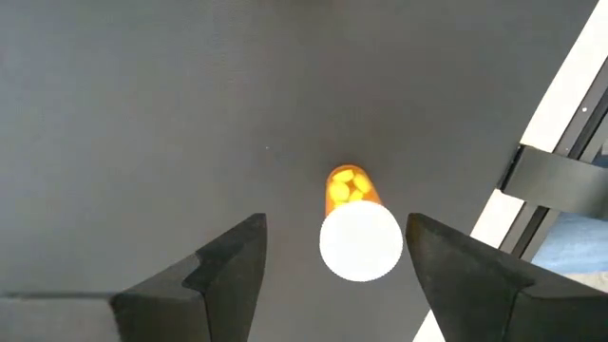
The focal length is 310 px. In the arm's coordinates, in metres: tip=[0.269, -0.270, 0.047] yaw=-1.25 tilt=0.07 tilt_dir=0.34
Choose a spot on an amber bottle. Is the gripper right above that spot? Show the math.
Amber bottle: pixel (356, 228)
Where the gripper would land: (334, 227)
Offset right in the picture ~ 0.005 m
Offset up in the picture ~ 0.007 m
Picture right, in the arm's axes = (cos(yaw), sin(yaw)) = (cos(-1.25), sin(-1.25)) = (0.315, -0.949)
Picture up, in the arm's axes = (-sin(yaw), cos(yaw)) = (0.949, 0.315)
Move = offset right * picture right + offset up * picture up = 0.005 * (0.315, -0.949) + 0.007 * (0.949, 0.315) = (0.008, -0.003) m
Target = tip + move = (0.269, -0.270) + (0.008, -0.003) = (0.277, -0.273) m
Length of the move = sqrt(0.008**2 + (-0.003)**2) = 0.009 m
Lined up (within 0.02 m)? 0.009 < 0.02, so yes
